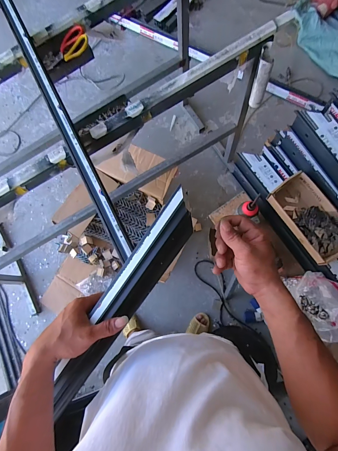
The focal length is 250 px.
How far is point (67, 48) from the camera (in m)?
0.868
